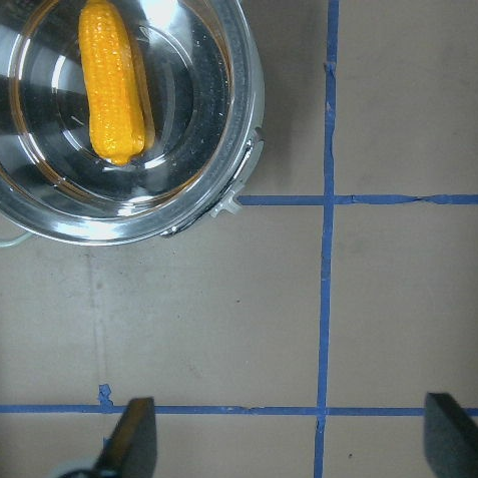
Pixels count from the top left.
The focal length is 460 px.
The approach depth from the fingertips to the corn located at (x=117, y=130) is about 24.6 cm.
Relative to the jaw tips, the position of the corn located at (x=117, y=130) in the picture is higher.
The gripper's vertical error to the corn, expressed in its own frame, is 12.9 cm up.
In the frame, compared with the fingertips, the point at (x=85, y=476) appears lower.
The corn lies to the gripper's left.
